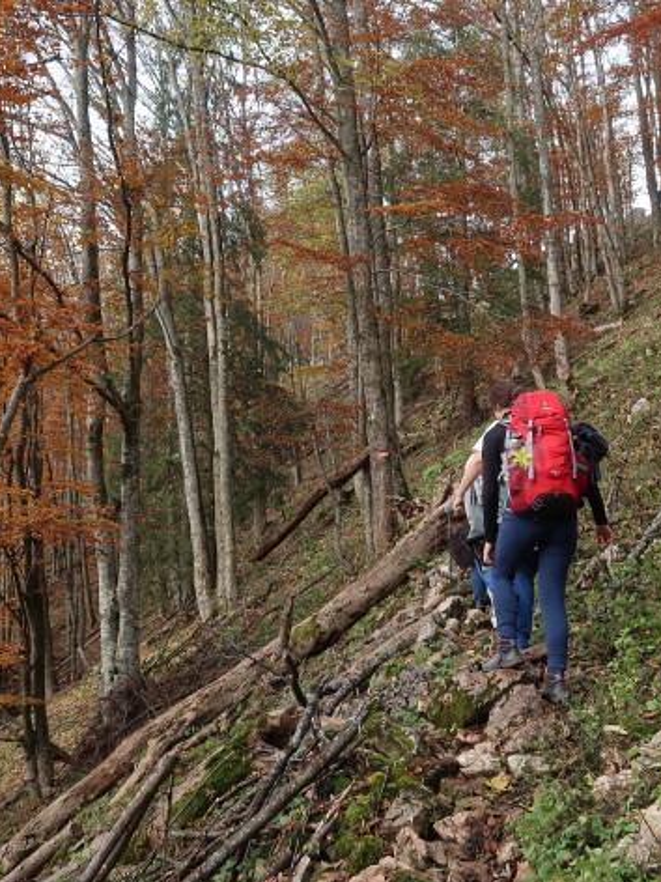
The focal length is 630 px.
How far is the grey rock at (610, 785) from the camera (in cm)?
297.5
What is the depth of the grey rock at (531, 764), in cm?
339.3
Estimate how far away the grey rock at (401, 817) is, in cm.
322.5
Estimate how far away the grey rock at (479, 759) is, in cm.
360.2
